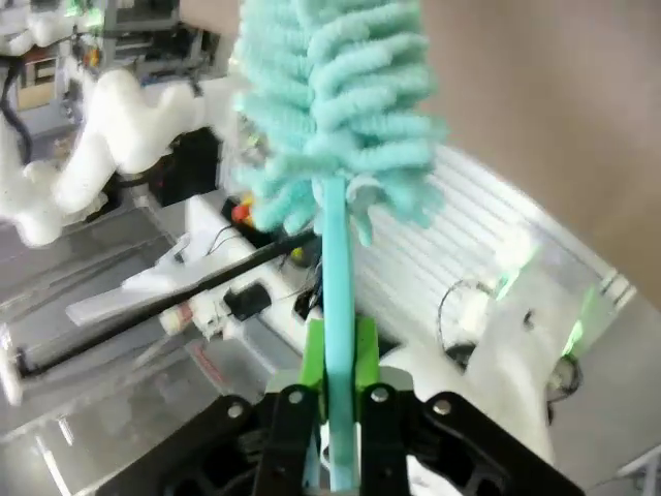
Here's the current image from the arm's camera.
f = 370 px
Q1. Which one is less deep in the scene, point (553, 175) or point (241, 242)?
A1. Comparing point (553, 175) and point (241, 242), the smaller distance from the camera belongs to point (553, 175).

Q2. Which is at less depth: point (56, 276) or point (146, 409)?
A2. Comparing point (56, 276) with point (146, 409), the nearer to the camera is point (146, 409).

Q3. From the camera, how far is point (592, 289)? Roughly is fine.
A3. The camera is separated from point (592, 289) by 497 millimeters.

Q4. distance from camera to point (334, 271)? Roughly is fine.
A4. From the lens, point (334, 271) is about 120 millimeters away.

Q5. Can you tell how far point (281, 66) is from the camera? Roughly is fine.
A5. Point (281, 66) lies at roughly 123 millimeters from the camera.

